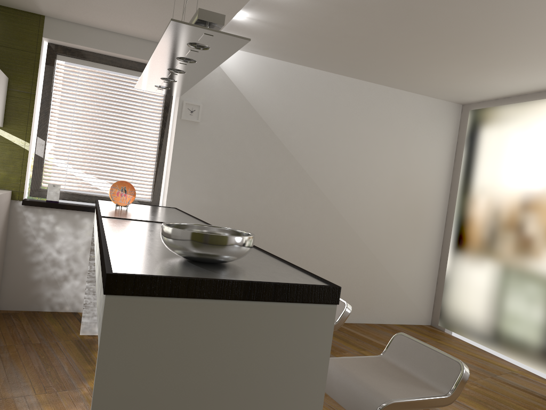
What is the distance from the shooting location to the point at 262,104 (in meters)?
4.89

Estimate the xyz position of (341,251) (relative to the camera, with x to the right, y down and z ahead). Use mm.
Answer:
(777, 529, 5359)

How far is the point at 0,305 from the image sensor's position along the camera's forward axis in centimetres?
427

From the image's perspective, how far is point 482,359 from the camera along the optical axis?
4761 mm

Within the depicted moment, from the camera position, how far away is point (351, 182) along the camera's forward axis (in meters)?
5.34

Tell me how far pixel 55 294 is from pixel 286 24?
126 inches

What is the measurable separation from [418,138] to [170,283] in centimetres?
493

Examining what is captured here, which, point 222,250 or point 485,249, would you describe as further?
point 485,249

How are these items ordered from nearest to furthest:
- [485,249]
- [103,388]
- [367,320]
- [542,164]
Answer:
1. [103,388]
2. [542,164]
3. [485,249]
4. [367,320]

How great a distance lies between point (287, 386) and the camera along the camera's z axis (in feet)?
4.48

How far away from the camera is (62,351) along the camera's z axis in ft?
11.5

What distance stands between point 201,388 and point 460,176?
16.8 ft

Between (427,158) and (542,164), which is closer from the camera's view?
(542,164)

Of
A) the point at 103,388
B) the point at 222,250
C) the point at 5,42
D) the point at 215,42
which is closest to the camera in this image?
the point at 103,388

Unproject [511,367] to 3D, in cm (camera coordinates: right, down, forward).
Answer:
(232, 158, 460)

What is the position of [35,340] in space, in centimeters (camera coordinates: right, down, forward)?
(-184, 105, 367)

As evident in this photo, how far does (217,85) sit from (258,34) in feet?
2.40

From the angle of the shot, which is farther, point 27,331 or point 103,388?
point 27,331

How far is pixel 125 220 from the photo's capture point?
2512 mm

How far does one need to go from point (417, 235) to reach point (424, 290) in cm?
70

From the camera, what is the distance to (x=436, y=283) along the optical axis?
588 centimetres

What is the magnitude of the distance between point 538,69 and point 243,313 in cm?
401

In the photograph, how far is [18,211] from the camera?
4267 millimetres
